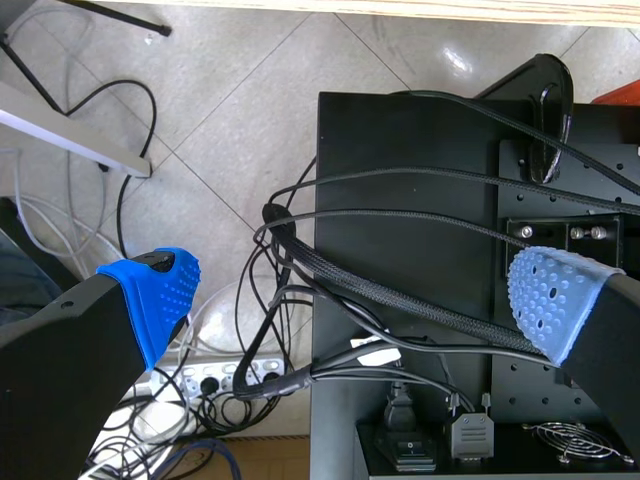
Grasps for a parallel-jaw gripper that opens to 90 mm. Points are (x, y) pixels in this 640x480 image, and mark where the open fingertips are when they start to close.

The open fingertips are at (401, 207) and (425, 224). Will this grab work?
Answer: No

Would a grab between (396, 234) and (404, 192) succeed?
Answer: Yes

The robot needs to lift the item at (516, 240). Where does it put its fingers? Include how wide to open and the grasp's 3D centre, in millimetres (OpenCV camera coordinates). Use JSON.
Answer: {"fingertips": [[395, 232], [401, 195]], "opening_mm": 27, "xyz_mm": [54, -25, 281]}

